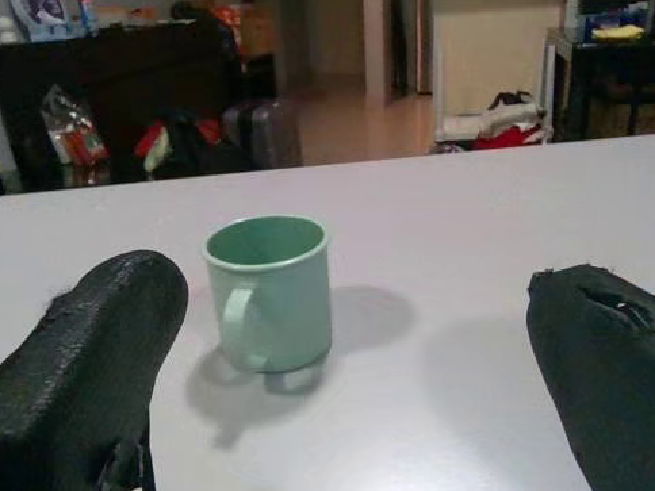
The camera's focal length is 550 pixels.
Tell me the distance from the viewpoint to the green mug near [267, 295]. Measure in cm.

Around 30.2 cm.

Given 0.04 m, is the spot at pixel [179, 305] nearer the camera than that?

No.

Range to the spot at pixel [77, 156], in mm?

Around 1653 mm.

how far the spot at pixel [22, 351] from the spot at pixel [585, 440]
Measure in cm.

Around 8.3 cm.

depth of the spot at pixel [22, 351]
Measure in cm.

Around 6.7 cm.

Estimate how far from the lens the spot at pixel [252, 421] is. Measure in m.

Around 0.313 m.

